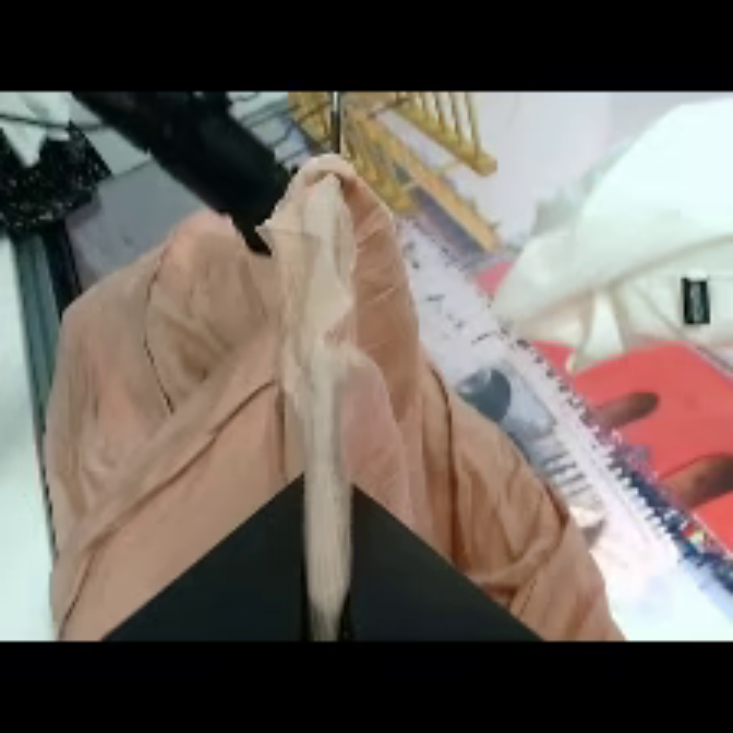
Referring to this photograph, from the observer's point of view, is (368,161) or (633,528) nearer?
(633,528)

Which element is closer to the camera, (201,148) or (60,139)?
(201,148)

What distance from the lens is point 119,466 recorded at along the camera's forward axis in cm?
65.5

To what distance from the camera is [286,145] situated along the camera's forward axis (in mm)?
1002

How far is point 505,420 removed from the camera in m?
0.606

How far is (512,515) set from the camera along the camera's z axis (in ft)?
1.751

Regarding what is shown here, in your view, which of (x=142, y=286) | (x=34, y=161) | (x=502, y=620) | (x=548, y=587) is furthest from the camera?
(x=34, y=161)

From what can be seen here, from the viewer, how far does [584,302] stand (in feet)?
2.021

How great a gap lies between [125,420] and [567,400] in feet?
1.304

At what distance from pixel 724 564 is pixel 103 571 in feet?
1.378

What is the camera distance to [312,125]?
1.013 m

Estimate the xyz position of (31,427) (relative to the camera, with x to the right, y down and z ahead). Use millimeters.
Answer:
(-290, 21, 761)

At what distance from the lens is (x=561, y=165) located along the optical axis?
31.57 inches

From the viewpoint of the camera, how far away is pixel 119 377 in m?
0.733

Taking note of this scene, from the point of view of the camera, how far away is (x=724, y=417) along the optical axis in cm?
55.2

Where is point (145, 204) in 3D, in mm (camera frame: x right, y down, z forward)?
(-230, -270, 1004)

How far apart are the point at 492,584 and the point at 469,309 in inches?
11.59

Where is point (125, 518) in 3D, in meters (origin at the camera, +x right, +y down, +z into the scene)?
(-0.144, 0.084, 0.562)

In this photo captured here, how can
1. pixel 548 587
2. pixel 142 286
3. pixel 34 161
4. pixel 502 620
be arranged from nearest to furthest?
pixel 502 620 < pixel 548 587 < pixel 142 286 < pixel 34 161

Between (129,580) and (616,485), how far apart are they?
0.353m

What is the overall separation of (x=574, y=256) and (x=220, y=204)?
0.290 meters

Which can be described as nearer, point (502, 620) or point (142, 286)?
point (502, 620)

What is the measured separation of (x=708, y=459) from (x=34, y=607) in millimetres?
527
